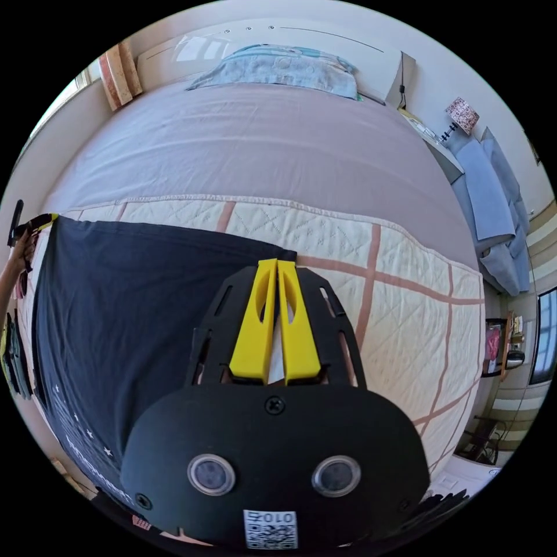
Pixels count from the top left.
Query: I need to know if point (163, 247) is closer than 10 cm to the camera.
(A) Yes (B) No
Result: B
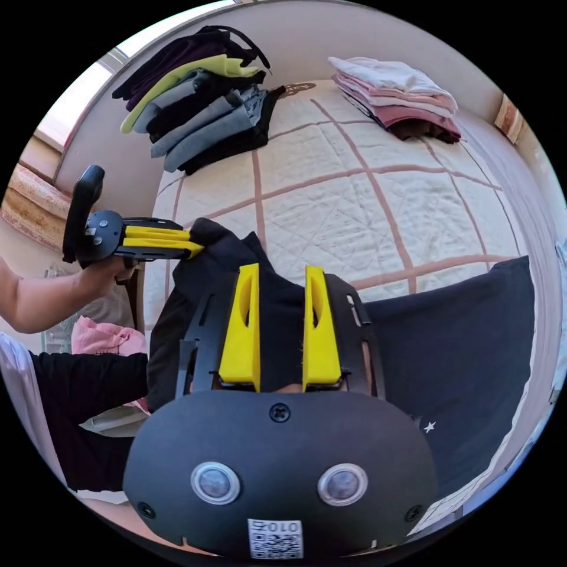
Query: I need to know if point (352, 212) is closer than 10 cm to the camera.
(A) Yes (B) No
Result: B
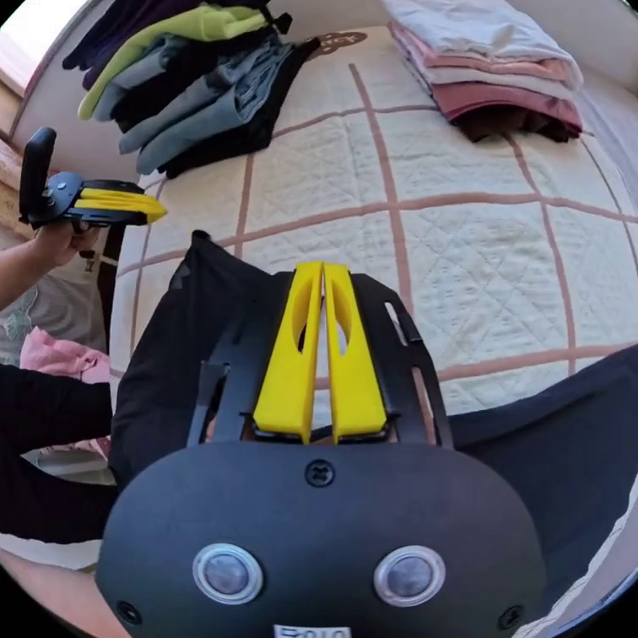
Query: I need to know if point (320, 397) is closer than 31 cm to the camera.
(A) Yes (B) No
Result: A
